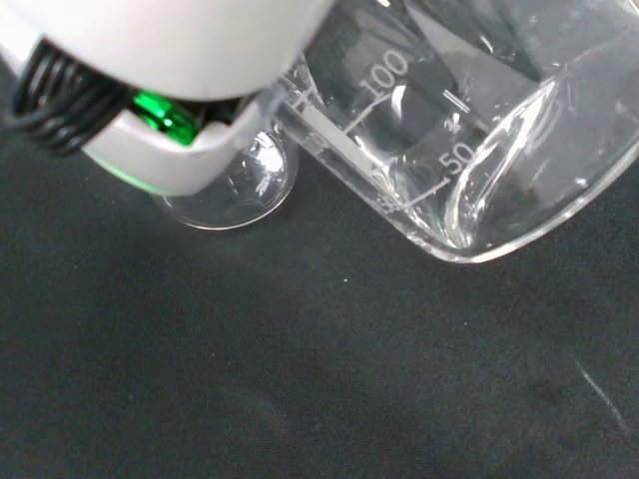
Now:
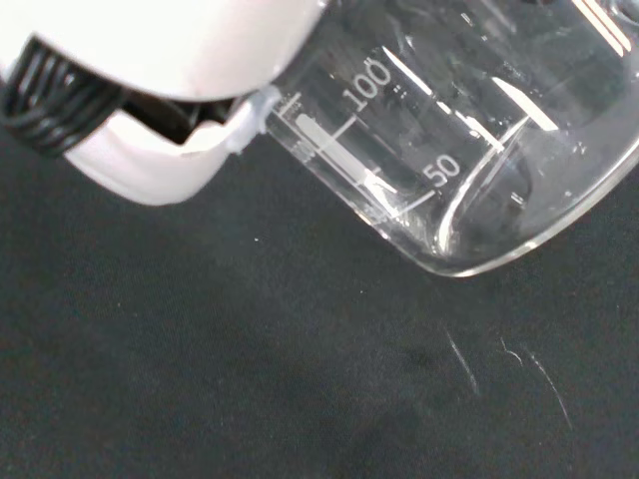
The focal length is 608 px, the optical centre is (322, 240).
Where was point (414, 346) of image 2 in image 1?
[536, 378]
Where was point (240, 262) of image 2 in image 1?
[329, 303]
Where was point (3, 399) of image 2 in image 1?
[105, 453]
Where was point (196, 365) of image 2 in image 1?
[291, 410]
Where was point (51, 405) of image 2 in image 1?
[150, 458]
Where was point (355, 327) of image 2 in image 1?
[463, 361]
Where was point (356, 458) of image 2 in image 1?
out of view
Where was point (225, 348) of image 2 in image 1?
[320, 391]
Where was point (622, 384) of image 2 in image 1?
out of view
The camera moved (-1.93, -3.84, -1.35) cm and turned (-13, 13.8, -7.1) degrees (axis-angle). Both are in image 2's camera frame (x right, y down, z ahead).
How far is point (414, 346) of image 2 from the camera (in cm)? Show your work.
Match in image 1: (536, 378)
Lens distortion: small
Without the rotation = (536, 378) rotated by (13, -13.8, 7.1) degrees = (369, 249)
Shift in y = 249 - 346 = -97 px
Pixels from centre = 249 - 240 = 9 px
Depth = (focal length · move down - pixels from centre · move ahead) / shift = (608 · (-3.84) - 9 · (-1.35)) / (-97) = (-2334.72 - (-12.15)) / (-97) = -2322.57 / (-97) = 23.9 cm
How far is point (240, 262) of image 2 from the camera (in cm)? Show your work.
Match in image 1: (329, 303)
Lens distortion: small
Without the rotation = (329, 303) rotated by (13, -13.8, 7.1) degrees = (180, 155)
Shift in y = 155 - 262 = -107 px
Pixels from centre = 155 - 240 = -85 px
Depth = (focal length · move down - pixels from centre · move ahead) / shift = (608 · (-3.84) - (-85) · (-1.35)) / (-107) = (-2334.72 - 114.75) / (-107) = -2449.47 / (-107) = 22.9 cm
